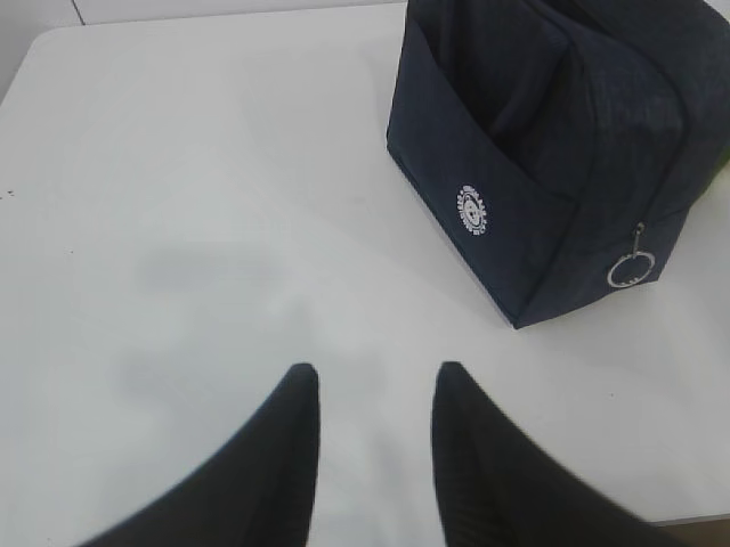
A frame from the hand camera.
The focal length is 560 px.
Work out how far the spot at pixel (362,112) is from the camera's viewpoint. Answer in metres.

Around 0.555m.

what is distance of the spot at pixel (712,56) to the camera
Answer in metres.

Roughly 0.285m from the viewpoint.

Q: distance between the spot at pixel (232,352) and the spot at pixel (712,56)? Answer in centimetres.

Around 33.9cm.

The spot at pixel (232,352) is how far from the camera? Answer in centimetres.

About 40.0cm from the camera.

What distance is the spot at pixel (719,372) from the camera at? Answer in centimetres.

Somewhere near 38.1cm.

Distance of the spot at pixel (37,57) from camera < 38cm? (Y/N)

N

